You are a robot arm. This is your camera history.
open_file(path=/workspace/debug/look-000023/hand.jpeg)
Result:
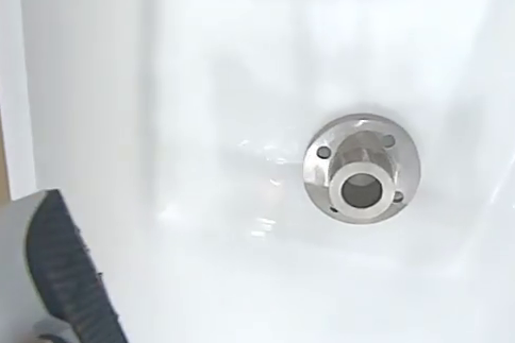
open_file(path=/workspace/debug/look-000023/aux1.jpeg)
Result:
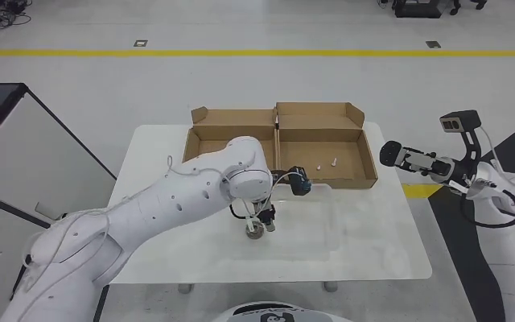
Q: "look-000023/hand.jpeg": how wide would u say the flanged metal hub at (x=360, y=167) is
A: 2.2 inches
